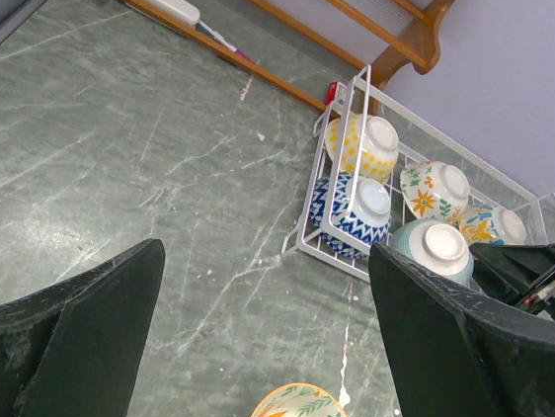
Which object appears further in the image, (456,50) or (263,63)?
(456,50)

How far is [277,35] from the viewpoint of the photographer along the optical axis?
0.675m

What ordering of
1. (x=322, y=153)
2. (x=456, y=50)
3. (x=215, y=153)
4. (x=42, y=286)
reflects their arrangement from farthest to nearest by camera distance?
(x=456, y=50) → (x=322, y=153) → (x=215, y=153) → (x=42, y=286)

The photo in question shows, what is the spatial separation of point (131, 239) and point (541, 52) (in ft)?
2.371

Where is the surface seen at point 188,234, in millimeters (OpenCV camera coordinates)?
(-102, 30, 438)

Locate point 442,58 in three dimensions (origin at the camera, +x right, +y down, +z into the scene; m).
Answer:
(0.304, -0.275, 0.708)

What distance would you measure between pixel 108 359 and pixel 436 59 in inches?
23.77

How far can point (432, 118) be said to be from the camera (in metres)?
0.824

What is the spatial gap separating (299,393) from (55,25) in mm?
514

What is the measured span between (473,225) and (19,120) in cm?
63.1

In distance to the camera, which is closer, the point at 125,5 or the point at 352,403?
the point at 352,403

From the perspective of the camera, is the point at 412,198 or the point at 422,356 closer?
the point at 422,356

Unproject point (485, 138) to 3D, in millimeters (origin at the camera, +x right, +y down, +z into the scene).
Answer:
(449, -151, 838)

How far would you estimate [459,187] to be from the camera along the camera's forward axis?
579 mm

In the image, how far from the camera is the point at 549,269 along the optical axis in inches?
17.46

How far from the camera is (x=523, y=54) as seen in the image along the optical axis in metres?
0.669

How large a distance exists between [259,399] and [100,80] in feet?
1.353

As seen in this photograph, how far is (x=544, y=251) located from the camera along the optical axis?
46.1cm

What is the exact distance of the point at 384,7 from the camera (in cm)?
63.5

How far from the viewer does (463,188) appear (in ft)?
1.912

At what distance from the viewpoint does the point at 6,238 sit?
34.6cm

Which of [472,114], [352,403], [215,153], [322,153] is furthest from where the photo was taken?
[472,114]
